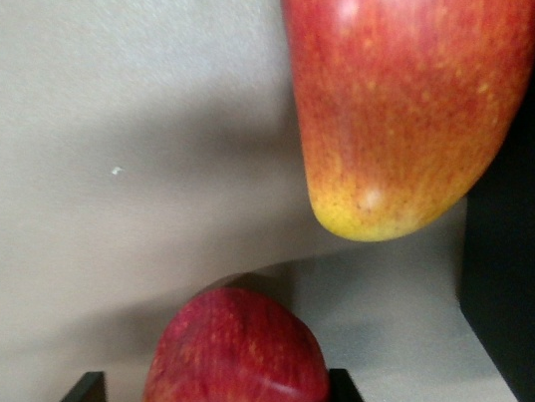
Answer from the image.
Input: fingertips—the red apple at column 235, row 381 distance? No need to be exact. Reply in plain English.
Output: Looks like 5 cm.
